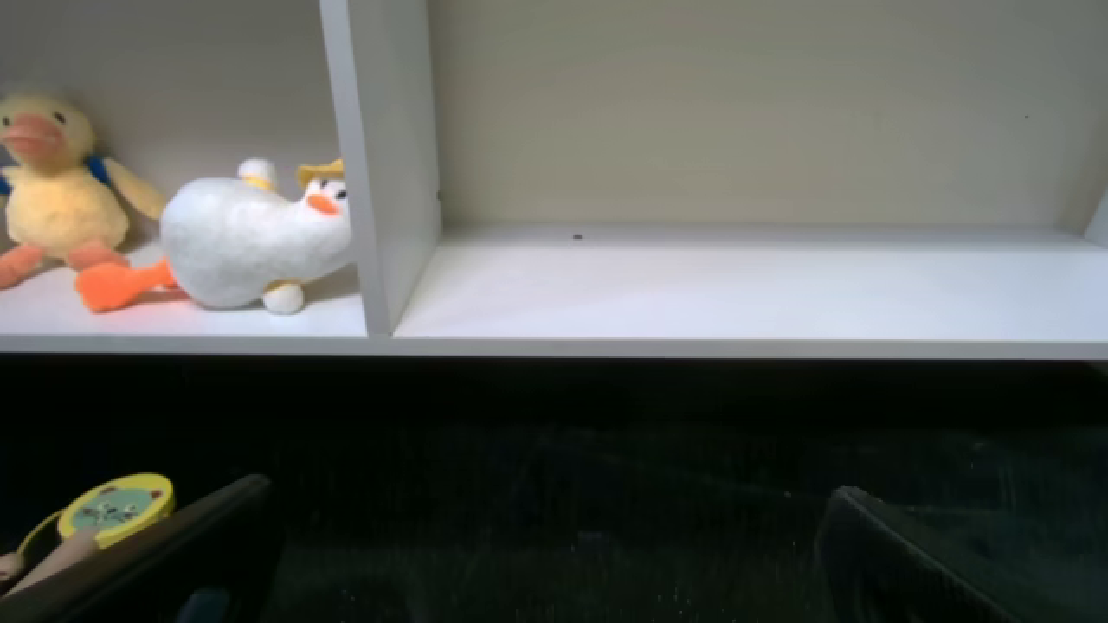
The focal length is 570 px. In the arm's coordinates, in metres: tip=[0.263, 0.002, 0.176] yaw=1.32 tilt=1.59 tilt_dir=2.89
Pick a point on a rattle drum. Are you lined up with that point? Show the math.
Rattle drum: pixel (106, 513)
Spot straight below the gripper: below the image
Offset right in the image ≈ -0.237 m
Offset up in the image ≈ 0.136 m
Image right, in the arm's axes = (cos(yaw), sin(yaw)) = (cos(1.32), sin(1.32)) = (0.248, 0.969)
Image up, in the arm's axes = (-sin(yaw), cos(yaw)) = (-0.969, 0.248)
Move = offset right * image right + offset up * image up = -0.237 * (0.248, 0.969) + 0.136 * (-0.969, 0.248) = (-0.191, -0.196) m
Goal = tip + move = (0.263, 0.002) + (-0.191, -0.196) = (0.072, -0.194) m
Distance to move = sqrt((-0.191)^2 + (-0.196)^2) = 0.274 m
Lined up (within 0.02 m)? 0.274 >= 0.02, so no
